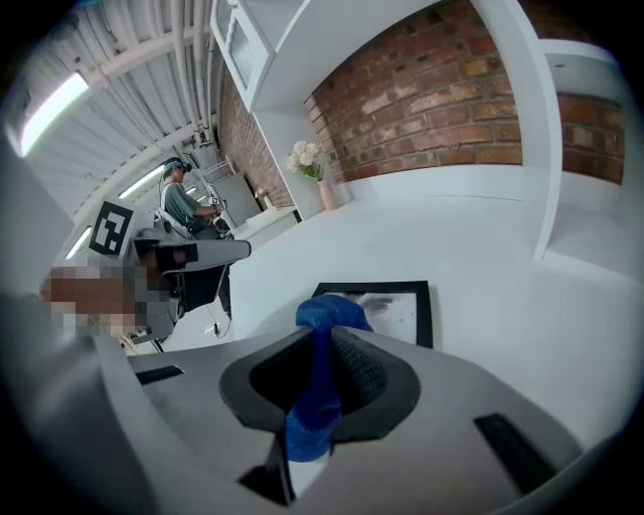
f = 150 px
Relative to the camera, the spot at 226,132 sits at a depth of 1769 millimeters.
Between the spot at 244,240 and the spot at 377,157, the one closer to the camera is the spot at 244,240.
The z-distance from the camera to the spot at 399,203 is 420 millimeters.
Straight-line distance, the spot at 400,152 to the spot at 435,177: 178 millimeters.
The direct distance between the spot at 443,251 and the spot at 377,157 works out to 502 millimeters.
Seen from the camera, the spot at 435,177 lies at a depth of 349 millimeters.
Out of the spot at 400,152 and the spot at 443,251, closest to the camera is the spot at 443,251.
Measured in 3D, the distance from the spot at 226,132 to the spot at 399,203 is 2793 millimeters.
